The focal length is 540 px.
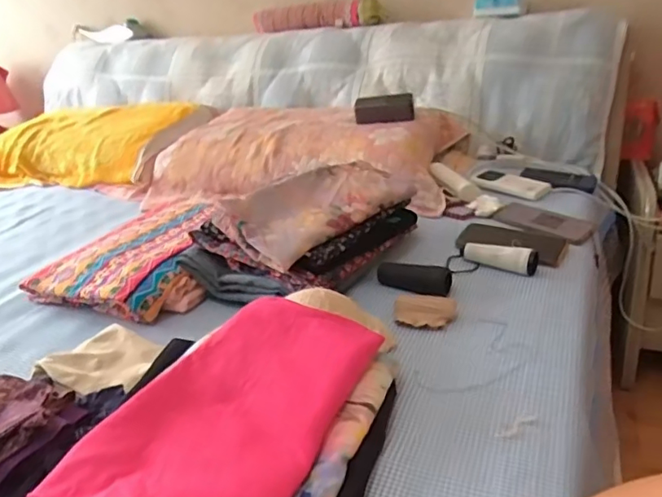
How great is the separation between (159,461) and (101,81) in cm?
156.0

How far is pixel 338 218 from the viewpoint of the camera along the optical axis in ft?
2.534

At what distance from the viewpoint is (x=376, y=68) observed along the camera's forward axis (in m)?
1.371

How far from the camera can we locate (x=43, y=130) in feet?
4.782

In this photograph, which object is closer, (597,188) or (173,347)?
(173,347)

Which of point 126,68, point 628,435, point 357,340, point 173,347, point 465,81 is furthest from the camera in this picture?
point 126,68

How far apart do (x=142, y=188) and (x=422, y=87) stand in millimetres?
710

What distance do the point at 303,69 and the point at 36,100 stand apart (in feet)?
4.349

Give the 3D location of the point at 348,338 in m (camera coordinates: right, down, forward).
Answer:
(0.019, 0.097, 0.583)

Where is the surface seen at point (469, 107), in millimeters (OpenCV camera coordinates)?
(336, -341, 1295)

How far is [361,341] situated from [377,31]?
1.049 m

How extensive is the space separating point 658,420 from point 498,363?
81.1cm

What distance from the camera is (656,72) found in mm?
1282

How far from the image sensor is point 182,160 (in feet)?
3.982

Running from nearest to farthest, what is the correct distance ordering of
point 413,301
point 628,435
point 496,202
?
point 413,301 < point 496,202 < point 628,435

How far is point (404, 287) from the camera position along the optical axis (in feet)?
2.595

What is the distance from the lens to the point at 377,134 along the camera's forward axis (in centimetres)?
110.3

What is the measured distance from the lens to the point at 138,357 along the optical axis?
65.2 centimetres

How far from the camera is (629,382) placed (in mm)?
1226

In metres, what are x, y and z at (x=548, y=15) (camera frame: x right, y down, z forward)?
(0.506, -0.542, 1.235)

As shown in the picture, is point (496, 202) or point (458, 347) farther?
point (496, 202)

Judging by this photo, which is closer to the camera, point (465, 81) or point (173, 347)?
point (173, 347)

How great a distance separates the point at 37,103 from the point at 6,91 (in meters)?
0.115
